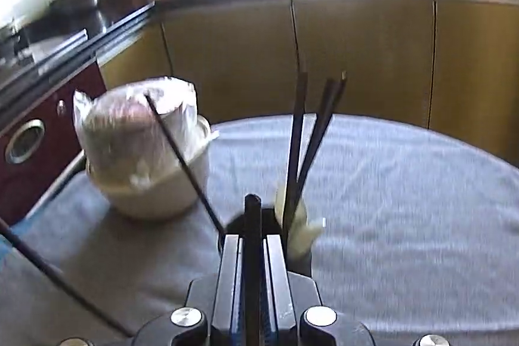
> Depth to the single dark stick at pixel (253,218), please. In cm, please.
The single dark stick at pixel (253,218) sits about 13.0 cm away.
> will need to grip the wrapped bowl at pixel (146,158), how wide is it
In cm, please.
About 15.6 cm across.
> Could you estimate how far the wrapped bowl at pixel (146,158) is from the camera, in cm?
About 42.7 cm.
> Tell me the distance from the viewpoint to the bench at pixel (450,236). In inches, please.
Around 14.9 in.
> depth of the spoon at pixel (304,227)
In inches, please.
It's about 11.5 in away.
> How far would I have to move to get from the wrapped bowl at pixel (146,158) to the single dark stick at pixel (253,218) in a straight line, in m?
Roughly 0.322 m in a straight line.
